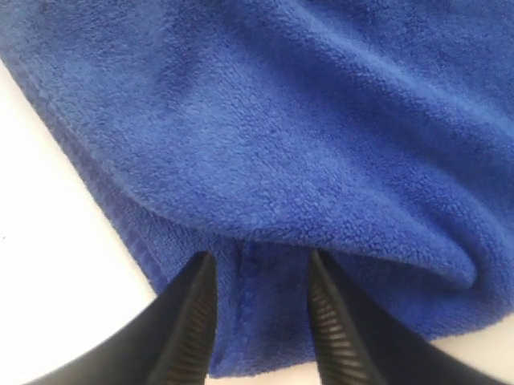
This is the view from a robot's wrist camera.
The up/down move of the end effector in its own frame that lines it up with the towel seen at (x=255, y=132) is 4.3 cm up.
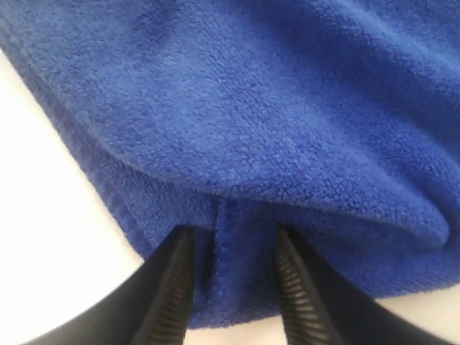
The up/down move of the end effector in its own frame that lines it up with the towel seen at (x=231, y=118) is 4.8 cm up.
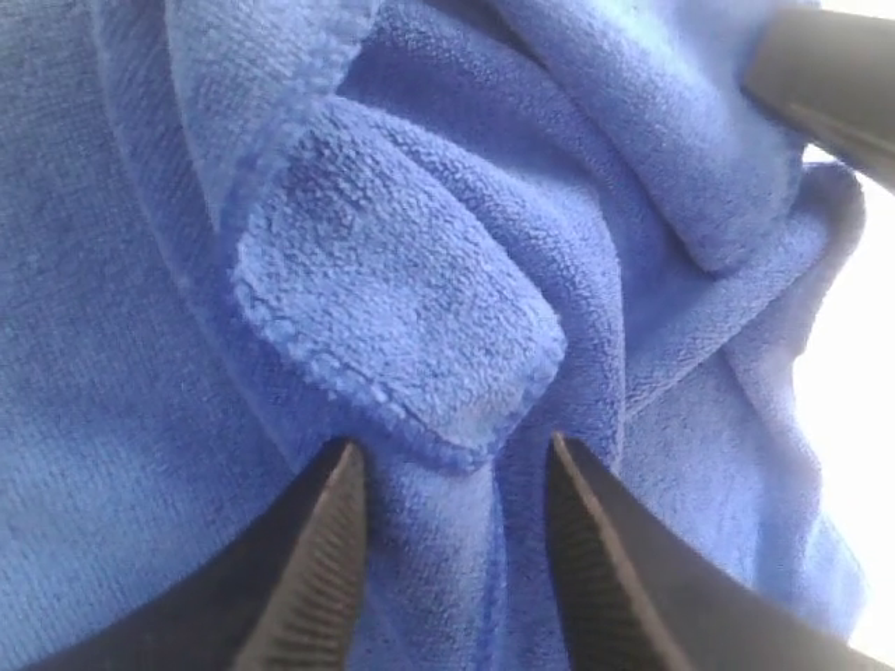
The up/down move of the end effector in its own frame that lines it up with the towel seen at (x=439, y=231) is 4.2 cm up.
